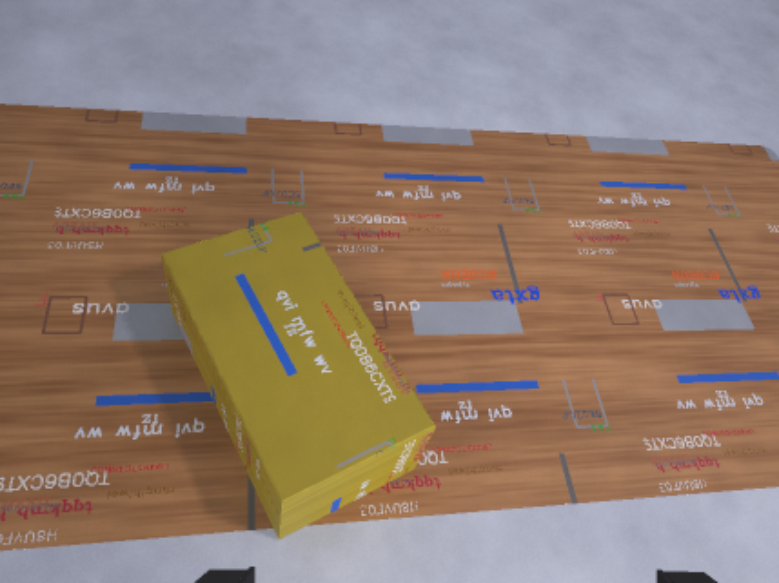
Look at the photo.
> What three-part shift, in the hand's frame, reaches the box seen at column 295, row 369 in cm?
It needs 6.5 cm to the left, 2.0 cm up and 17.1 cm forward.
> Along the hand's own axes, what displacement gets it to the spot at column 356, row 158 in cm?
Roughly 5.6 cm to the left, 14.7 cm up and 32.9 cm forward.
> How far ahead of the fingertips is the spot at column 422, row 436, measured along the gripper's pointing direction in cm?
17.2 cm or so.
> By how much, and which way, is the spot at column 422, row 436 off to the side of the gripper in cm?
From here, 0.9 cm to the left.
